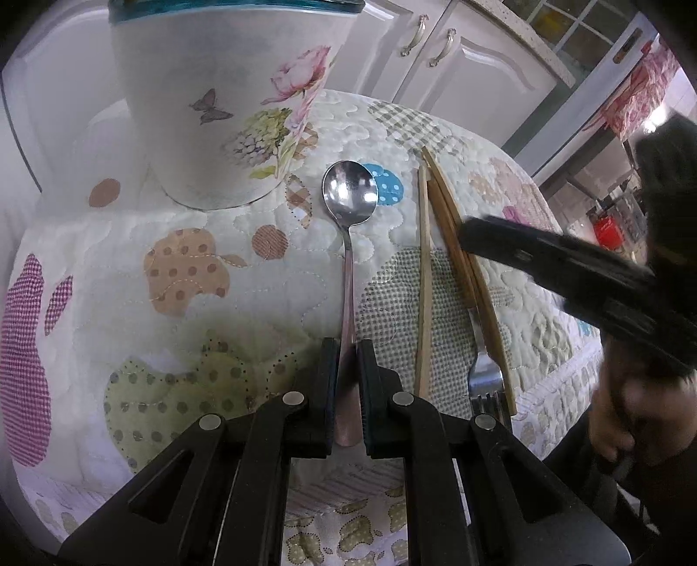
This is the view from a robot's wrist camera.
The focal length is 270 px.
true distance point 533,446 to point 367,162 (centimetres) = 25.5
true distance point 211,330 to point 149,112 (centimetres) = 10.1
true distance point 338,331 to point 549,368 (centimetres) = 18.8
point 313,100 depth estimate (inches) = 4.3
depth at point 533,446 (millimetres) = 133
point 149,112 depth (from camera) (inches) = 2.8
